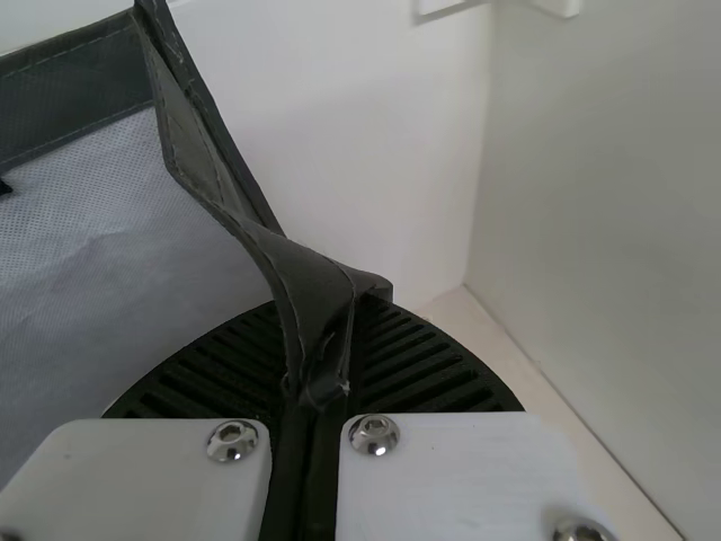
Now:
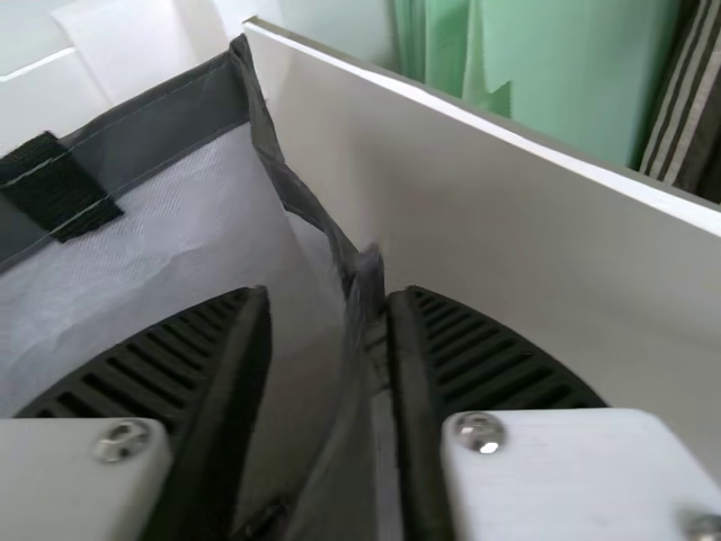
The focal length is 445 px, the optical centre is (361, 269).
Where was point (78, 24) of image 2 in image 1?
out of view
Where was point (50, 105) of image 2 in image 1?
out of view
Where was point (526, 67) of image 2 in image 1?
out of view
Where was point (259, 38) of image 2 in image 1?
out of view
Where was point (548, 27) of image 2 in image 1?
out of view
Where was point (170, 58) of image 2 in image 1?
out of view
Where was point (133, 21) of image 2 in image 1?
out of view
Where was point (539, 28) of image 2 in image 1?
out of view
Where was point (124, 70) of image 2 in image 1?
out of view
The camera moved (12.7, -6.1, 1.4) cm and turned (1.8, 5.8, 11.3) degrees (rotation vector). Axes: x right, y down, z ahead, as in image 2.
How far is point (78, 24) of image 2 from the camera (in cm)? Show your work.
Match in image 1: out of view, so can't triangulate
Depth: about 24.9 cm
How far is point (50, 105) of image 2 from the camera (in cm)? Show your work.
Match in image 1: out of view, so can't triangulate
Depth: about 26.3 cm
